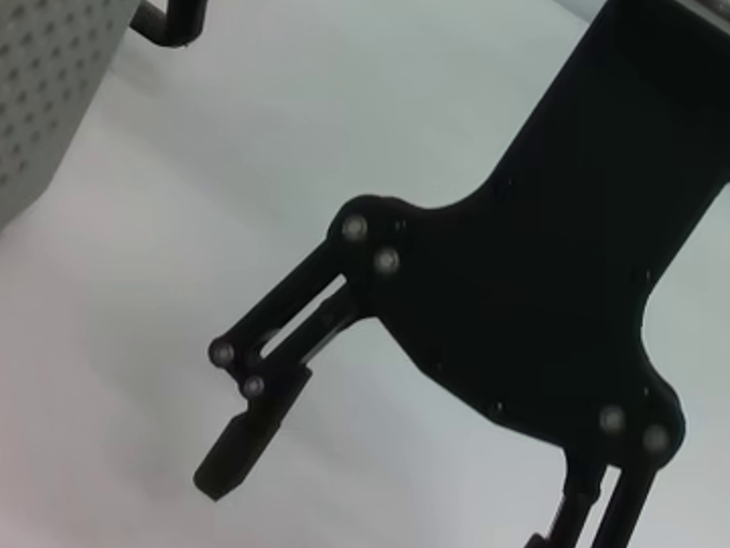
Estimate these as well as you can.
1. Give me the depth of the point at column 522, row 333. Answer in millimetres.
258 mm or so.
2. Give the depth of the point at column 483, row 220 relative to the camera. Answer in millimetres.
Estimated at 257 mm.
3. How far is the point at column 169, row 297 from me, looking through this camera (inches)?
The depth is 15.3 in.
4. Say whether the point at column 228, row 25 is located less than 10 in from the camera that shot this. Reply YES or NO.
NO
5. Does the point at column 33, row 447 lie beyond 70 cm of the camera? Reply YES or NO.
NO
